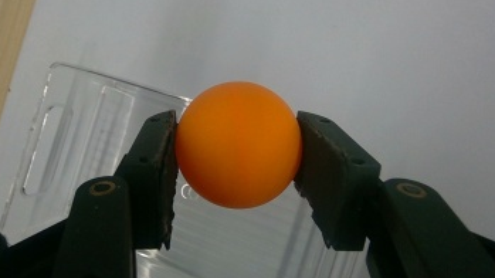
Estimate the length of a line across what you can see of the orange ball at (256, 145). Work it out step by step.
Actual size ~ 3.5 cm
Endpoints: (176, 145), (301, 145)
Size in pixels = 301 - 176 = 125 px
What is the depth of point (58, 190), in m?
0.349
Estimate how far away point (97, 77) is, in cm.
34.6
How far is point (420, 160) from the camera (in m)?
0.249
